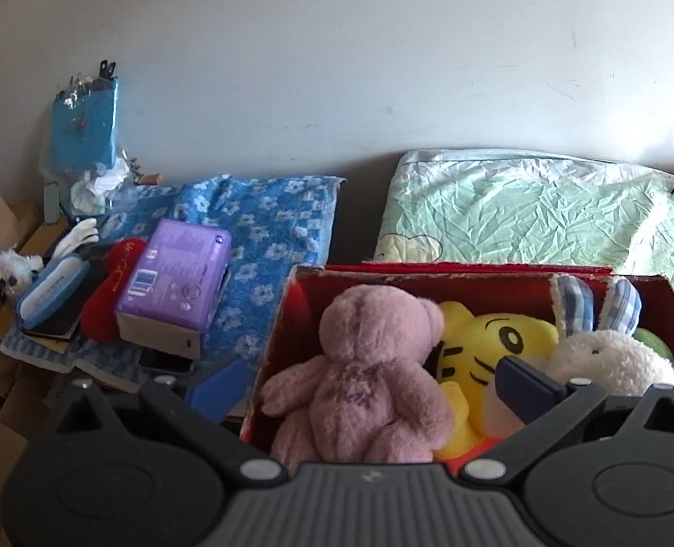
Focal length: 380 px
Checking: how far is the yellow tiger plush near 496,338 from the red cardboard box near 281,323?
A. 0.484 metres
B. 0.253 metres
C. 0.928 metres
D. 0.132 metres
D
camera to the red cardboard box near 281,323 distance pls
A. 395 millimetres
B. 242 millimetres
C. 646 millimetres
B
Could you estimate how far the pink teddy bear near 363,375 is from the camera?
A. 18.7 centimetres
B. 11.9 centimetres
A
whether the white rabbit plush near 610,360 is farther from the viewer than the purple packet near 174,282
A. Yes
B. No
B
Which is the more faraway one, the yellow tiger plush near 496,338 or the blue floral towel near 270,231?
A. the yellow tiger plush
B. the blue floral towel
B
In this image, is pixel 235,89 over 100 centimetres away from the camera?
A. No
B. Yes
A
